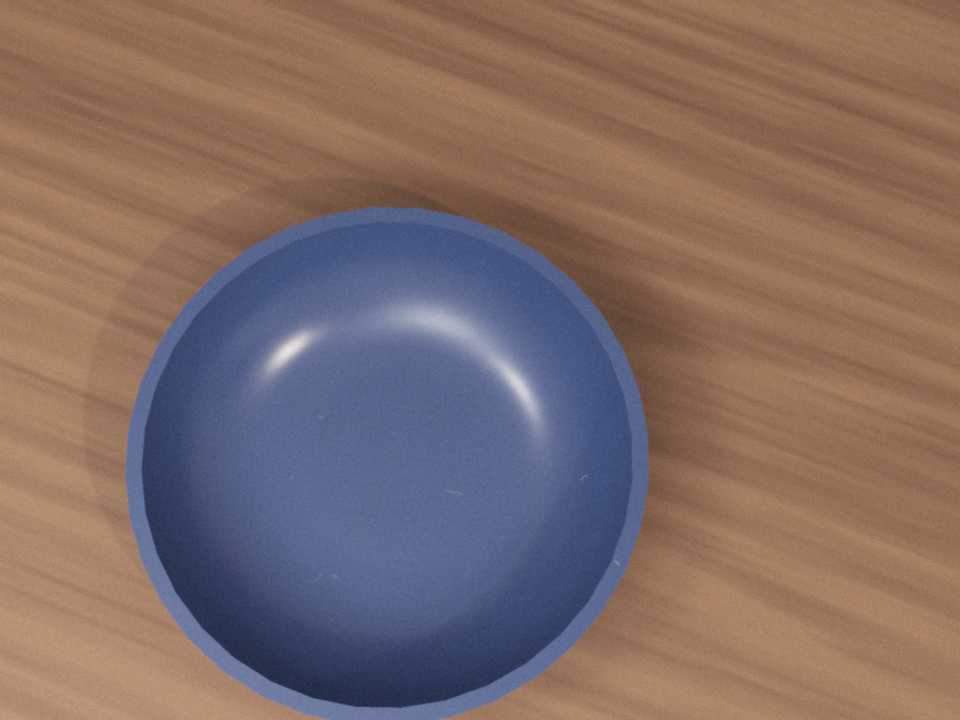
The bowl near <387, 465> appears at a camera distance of 10.1 in.
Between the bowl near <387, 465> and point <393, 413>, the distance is 0.4 in.
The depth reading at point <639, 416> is 9.4 in.
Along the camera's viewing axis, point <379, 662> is 9.4 in out.
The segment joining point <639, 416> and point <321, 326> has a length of 2.7 in.
